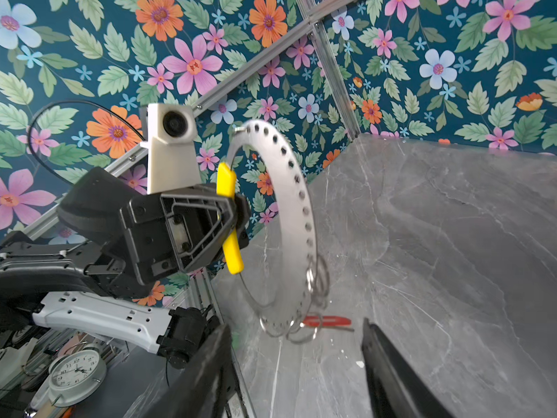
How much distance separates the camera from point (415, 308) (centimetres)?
It's roughly 38.9 centimetres from the lens.

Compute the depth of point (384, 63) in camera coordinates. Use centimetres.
The camera is 62.5 centimetres from point (384, 63).

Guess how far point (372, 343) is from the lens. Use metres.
Point (372, 343) sits about 0.077 metres away.

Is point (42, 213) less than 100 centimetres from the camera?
yes

